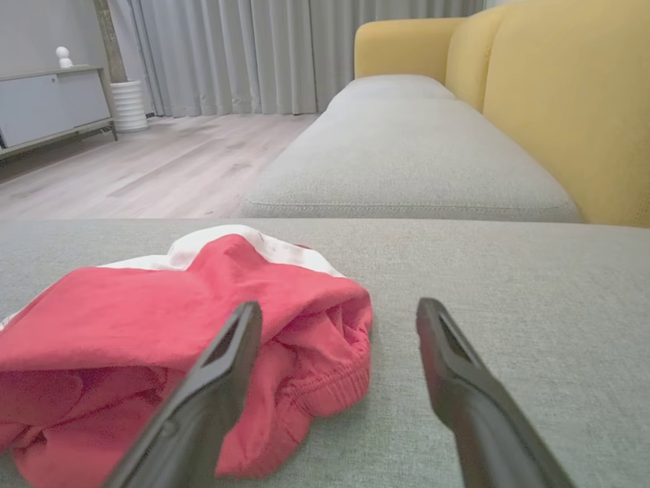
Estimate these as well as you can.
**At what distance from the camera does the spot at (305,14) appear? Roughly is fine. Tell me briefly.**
From where the picture was taken, the spot at (305,14) is about 342 cm away.

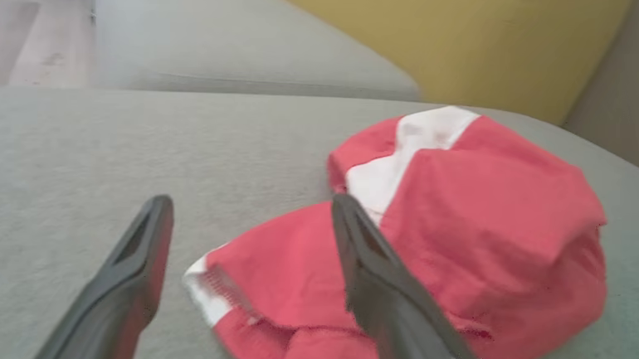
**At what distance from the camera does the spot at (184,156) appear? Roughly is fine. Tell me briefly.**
From where the picture was taken, the spot at (184,156) is about 27 cm away.

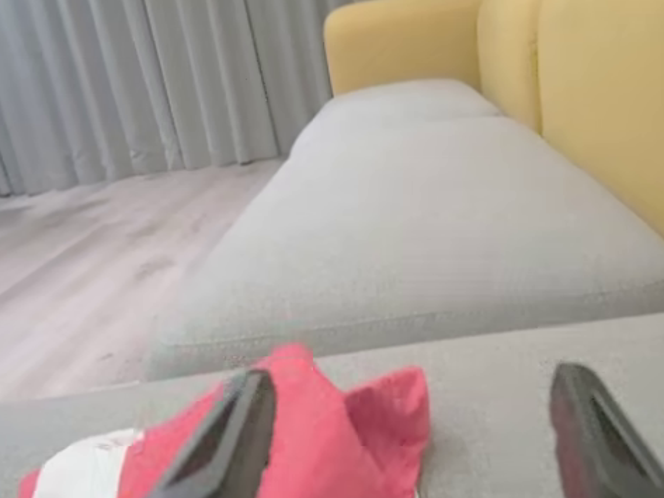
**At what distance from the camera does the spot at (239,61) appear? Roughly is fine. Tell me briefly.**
From where the picture was taken, the spot at (239,61) is about 380 cm away.

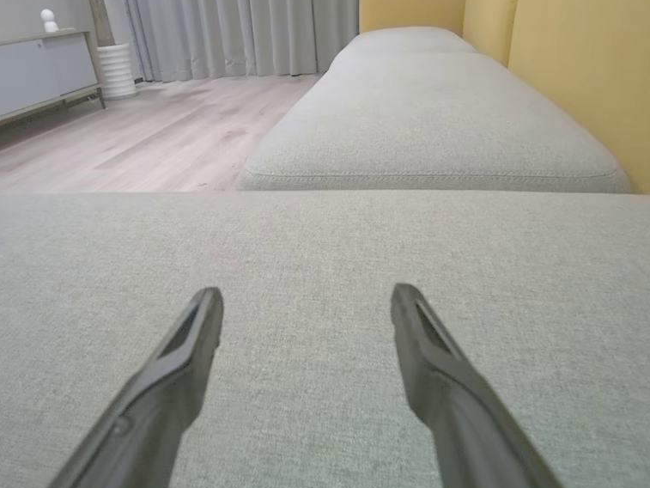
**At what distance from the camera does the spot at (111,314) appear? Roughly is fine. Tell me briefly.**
From where the picture was taken, the spot at (111,314) is about 26 cm away.

